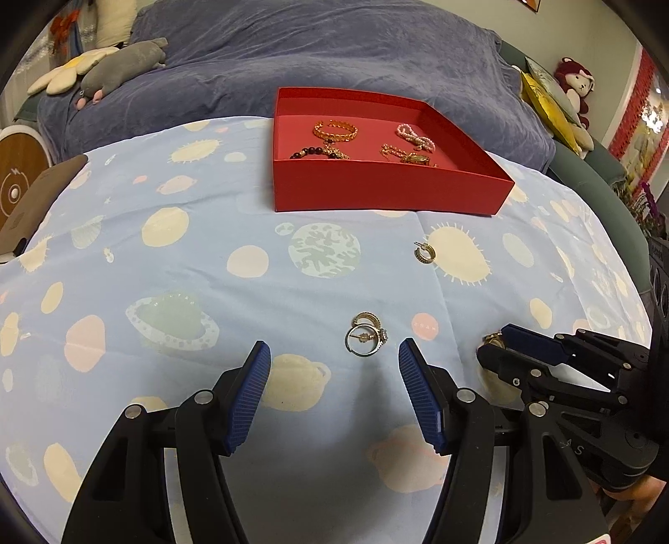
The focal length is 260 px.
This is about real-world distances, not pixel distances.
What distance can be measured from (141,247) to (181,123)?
708 millimetres

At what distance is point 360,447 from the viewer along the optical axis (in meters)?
0.116

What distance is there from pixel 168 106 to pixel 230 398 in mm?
883

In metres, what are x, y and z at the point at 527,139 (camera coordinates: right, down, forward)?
(0.808, -0.599, 0.742)

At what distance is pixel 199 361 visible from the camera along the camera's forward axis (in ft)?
0.422

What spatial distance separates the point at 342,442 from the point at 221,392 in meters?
0.073

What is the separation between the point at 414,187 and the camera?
0.205 m

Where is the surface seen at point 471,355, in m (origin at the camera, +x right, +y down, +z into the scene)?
(0.093, 0.051, 0.154)

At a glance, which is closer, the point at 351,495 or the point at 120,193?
the point at 351,495

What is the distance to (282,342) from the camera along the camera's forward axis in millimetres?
145

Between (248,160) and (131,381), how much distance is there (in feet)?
0.768

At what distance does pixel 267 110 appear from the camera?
2.049ft

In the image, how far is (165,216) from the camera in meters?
0.186

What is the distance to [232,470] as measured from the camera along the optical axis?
0.322 feet

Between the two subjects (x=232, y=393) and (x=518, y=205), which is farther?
(x=518, y=205)

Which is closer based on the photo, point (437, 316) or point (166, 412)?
point (166, 412)

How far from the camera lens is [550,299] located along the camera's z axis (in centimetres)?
19.9
